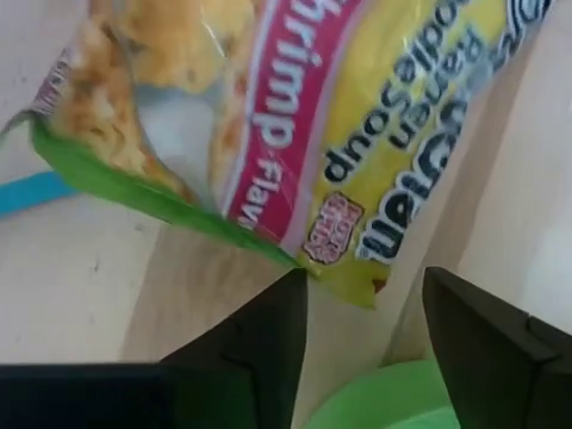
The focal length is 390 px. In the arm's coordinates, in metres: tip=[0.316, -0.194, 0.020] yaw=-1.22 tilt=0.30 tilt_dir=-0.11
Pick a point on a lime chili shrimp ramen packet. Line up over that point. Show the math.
Lime chili shrimp ramen packet: pixel (255, 117)
Where the gripper would land: (371, 285)
Offset right in the image ≈ -0.030 m
Offset up in the image ≈ 0.043 m
Image right, in the arm's axes = (cos(yaw), sin(yaw)) = (cos(-1.22), sin(-1.22)) = (0.344, -0.939)
Image up, in the arm's axes = (-sin(yaw), cos(yaw)) = (0.939, 0.344)
Move = offset right × image right + offset up × image up = -0.030 × (0.344, -0.939) + 0.043 × (0.939, 0.344) = (0.030, 0.043) m
Target = tip + move = (0.316, -0.194) + (0.030, 0.043) = (0.346, -0.151) m
Length of the move = √(0.030² + 0.043²) = 0.052 m
Lined up already (within 0.02 m)? 0.052 ≥ 0.02, so no
